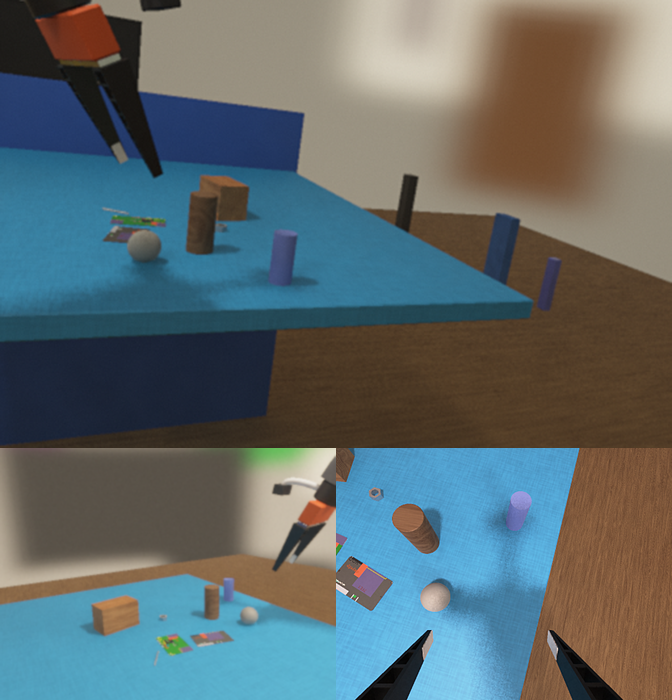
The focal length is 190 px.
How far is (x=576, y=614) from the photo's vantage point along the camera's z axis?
1.22 m

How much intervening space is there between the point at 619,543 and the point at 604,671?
0.84 m

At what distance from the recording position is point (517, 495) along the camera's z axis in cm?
27.6

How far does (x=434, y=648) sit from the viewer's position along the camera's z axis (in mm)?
282

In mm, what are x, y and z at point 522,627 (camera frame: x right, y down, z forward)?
(29, 84, 302)

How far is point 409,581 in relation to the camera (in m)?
0.30

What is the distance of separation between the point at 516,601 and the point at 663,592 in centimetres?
143.3

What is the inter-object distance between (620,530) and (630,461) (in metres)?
0.62

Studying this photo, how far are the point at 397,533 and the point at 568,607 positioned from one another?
111.5cm

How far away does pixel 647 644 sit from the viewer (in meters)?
1.22

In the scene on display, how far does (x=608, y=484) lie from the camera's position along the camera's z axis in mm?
1464

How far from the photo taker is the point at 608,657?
1.18 metres

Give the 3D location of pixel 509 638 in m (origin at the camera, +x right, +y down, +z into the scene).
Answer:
(0.008, 0.100, 0.296)

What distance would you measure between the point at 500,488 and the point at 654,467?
1.81 metres

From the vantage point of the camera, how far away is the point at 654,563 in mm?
1348

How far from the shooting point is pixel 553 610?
3.963 feet

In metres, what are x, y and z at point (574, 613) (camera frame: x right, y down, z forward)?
(0.438, 0.249, 1.217)
